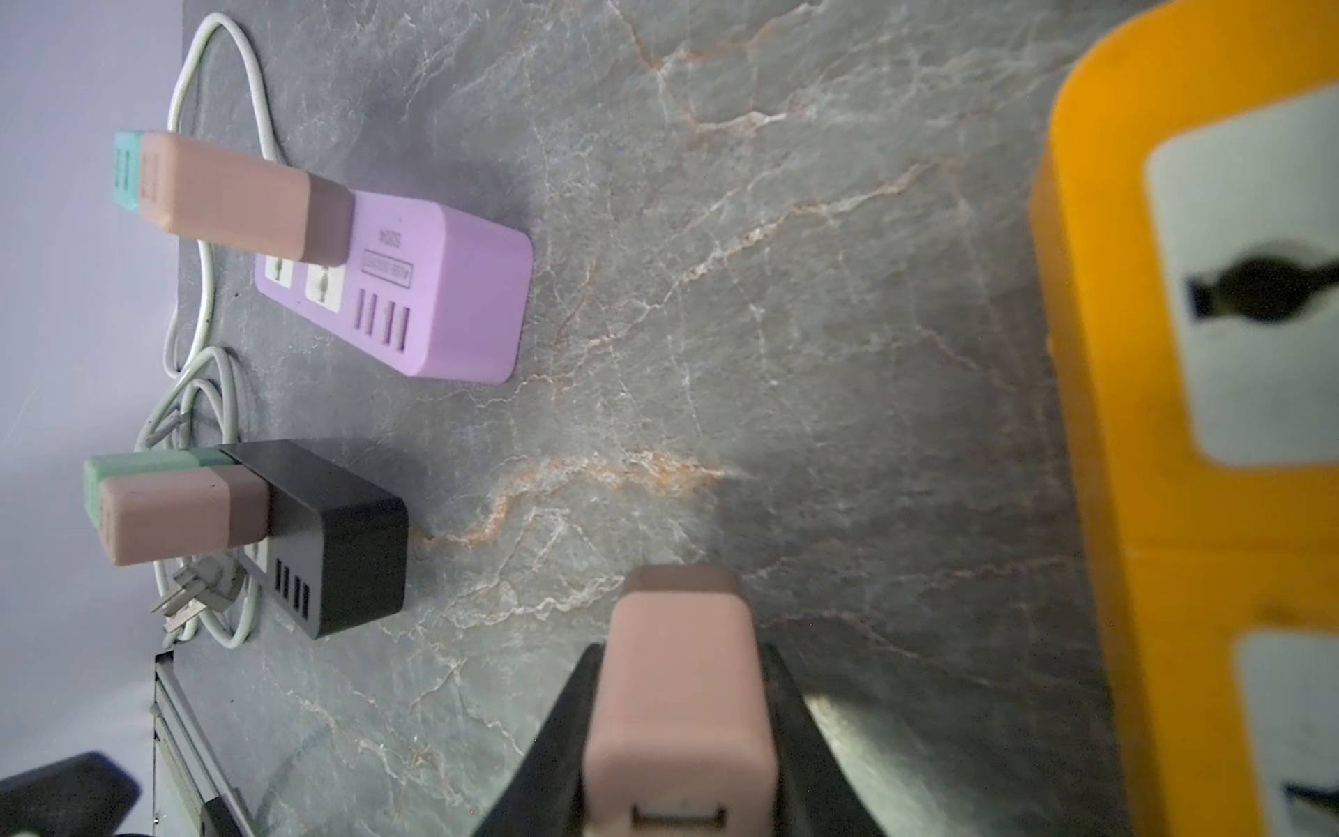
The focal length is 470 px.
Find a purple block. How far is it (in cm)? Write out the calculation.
Position in the image: (425, 298)
Edge pixels: (377, 358), (405, 198)
Size in the image = sqrt((405 - 377)^2 + (358 - 198)^2) = 162 px
Real size ≈ 4.8 cm
Depth = focal length * real size / size in the image = 470 * 4.8 / 162 = 13.9 cm
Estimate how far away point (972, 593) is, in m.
0.09
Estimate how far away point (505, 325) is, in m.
0.15
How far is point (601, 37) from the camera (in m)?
0.14
